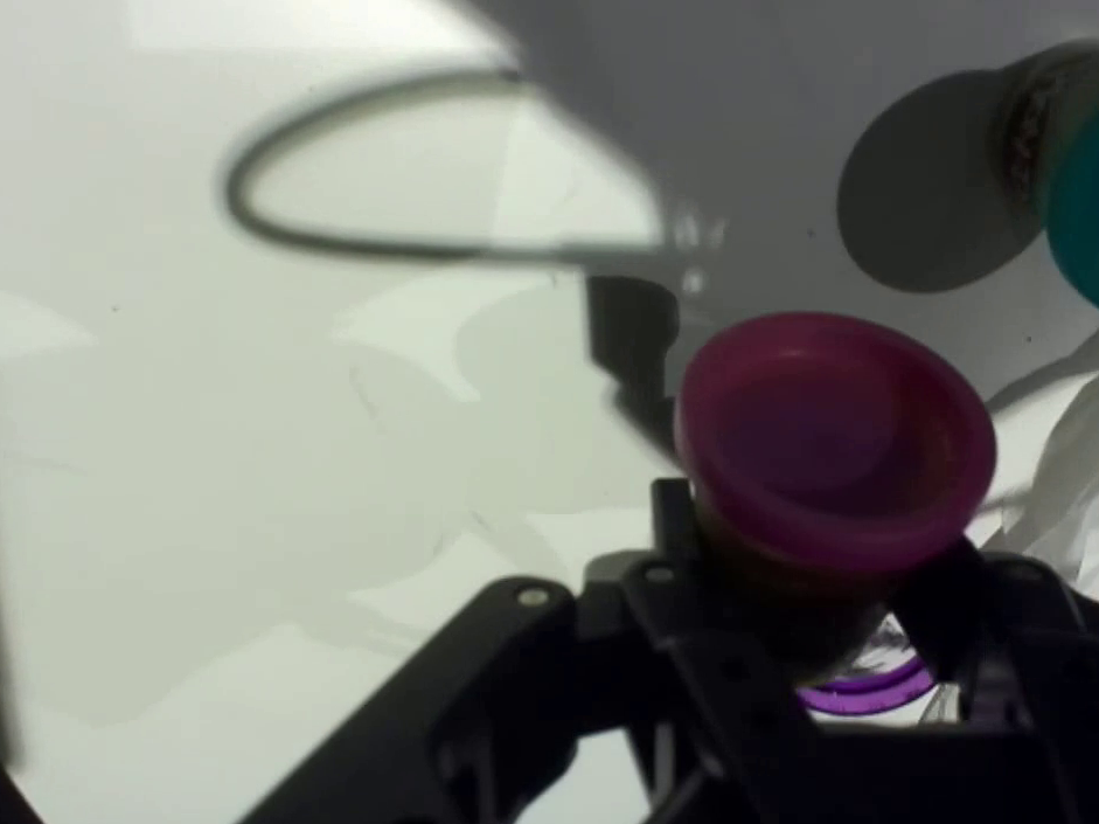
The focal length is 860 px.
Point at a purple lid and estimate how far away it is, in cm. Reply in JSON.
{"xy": [834, 424], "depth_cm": 14.3}
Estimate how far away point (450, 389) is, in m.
0.242
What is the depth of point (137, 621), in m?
0.288
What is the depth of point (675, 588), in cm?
12.2
